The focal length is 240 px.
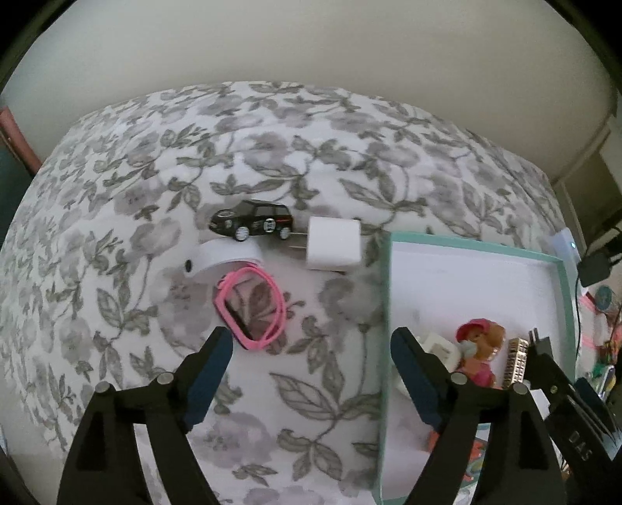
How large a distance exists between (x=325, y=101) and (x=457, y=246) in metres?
0.281

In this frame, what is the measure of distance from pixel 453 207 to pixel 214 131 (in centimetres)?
32.1

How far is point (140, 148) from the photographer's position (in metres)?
0.265

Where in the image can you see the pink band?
(250, 306)

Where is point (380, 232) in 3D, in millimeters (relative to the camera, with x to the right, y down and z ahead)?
(68, -34, 220)

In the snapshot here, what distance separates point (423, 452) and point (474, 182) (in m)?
0.326

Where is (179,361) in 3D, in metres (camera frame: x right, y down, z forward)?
(-0.111, 0.080, 0.170)

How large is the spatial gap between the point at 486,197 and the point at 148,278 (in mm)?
400

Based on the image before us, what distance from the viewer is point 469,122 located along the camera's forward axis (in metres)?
0.326

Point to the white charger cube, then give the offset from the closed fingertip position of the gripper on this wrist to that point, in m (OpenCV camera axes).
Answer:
(334, 246), offset (0.019, -0.051, 0.055)

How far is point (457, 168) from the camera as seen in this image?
0.263 m

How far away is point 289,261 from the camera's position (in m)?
0.207

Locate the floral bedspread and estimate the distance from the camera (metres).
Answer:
(163, 163), 0.249 metres

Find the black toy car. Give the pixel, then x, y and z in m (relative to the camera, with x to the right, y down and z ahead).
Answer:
[253, 223], at (-0.041, -0.032, 0.169)

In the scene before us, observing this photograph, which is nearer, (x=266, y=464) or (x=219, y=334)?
(x=219, y=334)

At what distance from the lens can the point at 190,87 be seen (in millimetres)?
331

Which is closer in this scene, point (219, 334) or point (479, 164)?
point (219, 334)

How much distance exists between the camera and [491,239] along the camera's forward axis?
227mm

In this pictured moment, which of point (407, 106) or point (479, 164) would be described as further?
point (407, 106)

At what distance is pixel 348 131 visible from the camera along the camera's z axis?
0.895ft

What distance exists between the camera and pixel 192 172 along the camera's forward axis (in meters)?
0.241
